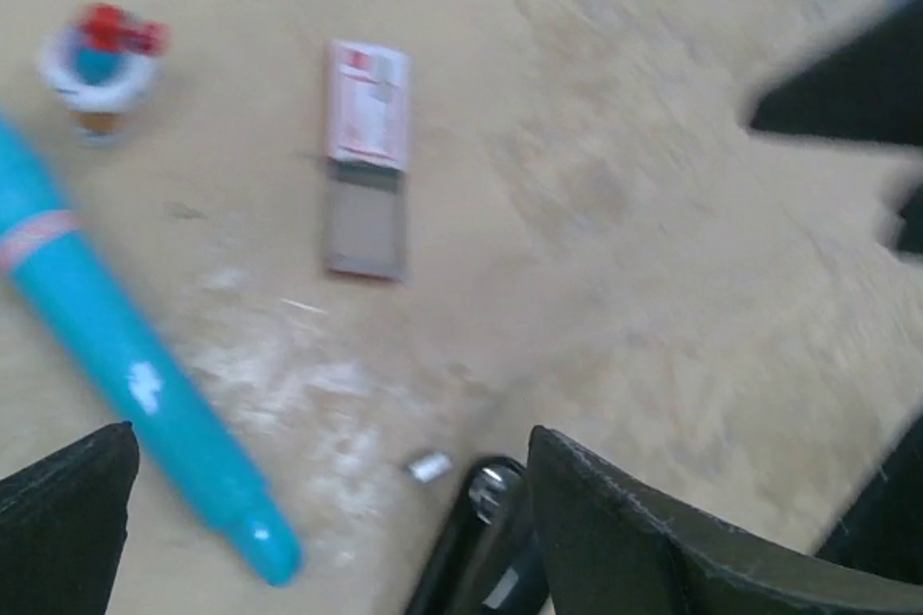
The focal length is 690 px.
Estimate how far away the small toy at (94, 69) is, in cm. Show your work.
Physical size: about 4.4 cm
Edge pixels: (68, 107), (133, 16)
Apparent size = sqrt((133 - 68)^2 + (107 - 16)^2) = 112 px
Depth = focal length * physical size / apparent size = 690 * 4.4 / 112 = 27.1 cm
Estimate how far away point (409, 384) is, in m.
0.335
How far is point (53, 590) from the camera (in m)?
0.106
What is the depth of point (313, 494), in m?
0.309
